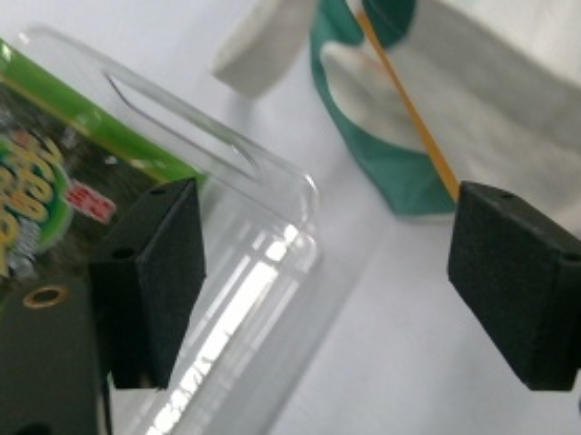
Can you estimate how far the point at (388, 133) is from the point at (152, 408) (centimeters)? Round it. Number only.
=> 18
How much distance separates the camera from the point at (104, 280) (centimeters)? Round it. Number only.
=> 7
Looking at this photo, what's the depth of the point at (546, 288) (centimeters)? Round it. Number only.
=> 8
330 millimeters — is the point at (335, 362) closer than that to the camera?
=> Yes
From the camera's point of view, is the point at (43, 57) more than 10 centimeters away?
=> Yes
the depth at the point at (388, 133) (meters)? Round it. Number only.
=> 0.25
